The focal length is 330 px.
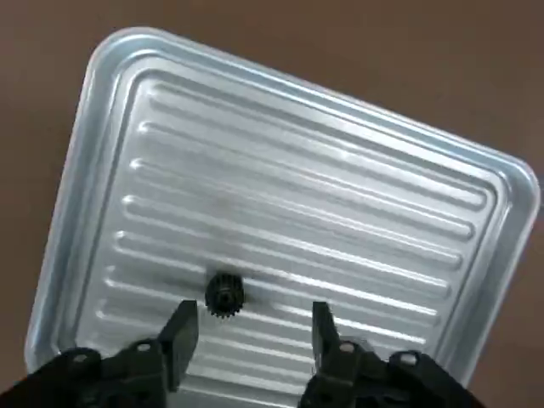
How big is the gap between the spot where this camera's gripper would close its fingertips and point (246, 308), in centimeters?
3.7

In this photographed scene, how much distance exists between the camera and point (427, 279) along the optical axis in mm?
201

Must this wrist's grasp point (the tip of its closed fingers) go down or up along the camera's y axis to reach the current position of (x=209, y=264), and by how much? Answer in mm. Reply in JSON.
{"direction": "up", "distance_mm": 19}

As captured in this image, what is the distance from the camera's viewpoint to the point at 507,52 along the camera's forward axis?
0.187 meters

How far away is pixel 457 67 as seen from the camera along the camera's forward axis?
0.185 m

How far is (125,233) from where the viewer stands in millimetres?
176

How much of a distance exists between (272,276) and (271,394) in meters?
0.077

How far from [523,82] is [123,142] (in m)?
0.226

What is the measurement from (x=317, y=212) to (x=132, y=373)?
0.125m

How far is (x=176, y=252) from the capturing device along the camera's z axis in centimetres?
18.1

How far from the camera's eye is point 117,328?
18.3 cm

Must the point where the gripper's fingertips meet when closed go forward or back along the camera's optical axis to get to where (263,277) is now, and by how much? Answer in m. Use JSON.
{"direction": "forward", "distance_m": 0.034}

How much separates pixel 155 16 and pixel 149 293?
146 millimetres

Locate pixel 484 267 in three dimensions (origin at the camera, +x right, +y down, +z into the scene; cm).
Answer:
(13.1, 3.7, 20.4)

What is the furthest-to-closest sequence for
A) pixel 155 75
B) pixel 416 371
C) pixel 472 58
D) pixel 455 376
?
pixel 455 376 > pixel 472 58 > pixel 155 75 > pixel 416 371

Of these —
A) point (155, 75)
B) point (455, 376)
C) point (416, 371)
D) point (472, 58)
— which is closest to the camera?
point (416, 371)

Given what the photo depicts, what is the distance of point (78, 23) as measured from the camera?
0.161 metres

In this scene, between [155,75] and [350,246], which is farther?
[350,246]

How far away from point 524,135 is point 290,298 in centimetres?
17.1

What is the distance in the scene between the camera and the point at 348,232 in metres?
0.191

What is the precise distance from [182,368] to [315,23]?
175mm

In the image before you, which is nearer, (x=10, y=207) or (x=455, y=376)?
(x=10, y=207)

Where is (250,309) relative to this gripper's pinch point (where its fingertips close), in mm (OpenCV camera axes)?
(-5, 8, 36)

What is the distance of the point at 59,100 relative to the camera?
6.54 inches

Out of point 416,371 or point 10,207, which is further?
point 10,207

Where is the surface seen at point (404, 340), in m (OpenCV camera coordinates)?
(0.082, 0.083, 0.206)

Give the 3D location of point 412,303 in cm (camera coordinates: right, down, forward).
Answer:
(8.6, 5.8, 20.3)
